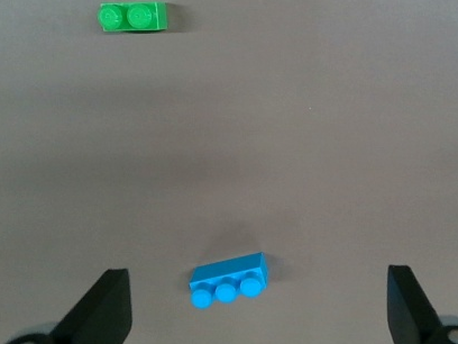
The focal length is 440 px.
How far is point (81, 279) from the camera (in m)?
0.591
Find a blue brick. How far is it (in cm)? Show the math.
Position in the image: (221, 280)
Edges: (191, 290), (267, 271)
Size in pixels = √((267 − 191)² + (290 − 271)²) = 78 px
Physical size ≈ 9.9 cm
Distance = focal length × physical size / size in pixels = 440 × 9.9 / 78 = 55.8 cm
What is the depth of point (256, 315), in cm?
60.6
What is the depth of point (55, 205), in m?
0.568
